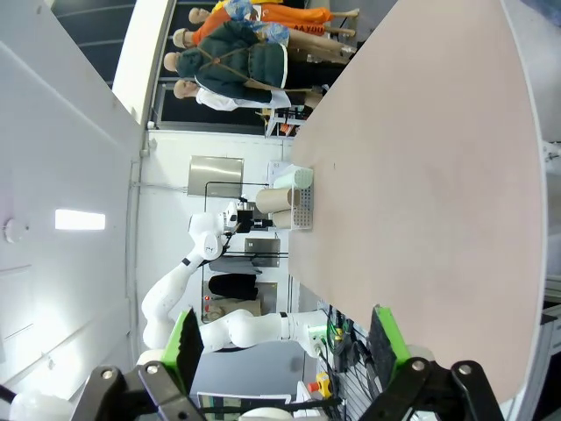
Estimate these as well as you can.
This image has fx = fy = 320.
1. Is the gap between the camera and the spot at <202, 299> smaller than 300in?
yes
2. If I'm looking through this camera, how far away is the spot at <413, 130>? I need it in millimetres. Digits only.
445
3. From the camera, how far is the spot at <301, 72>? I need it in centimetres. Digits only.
212.1
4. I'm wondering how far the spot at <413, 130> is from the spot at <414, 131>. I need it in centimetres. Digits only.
0.4
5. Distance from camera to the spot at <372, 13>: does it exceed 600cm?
no
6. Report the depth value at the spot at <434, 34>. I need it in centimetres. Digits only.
36.6
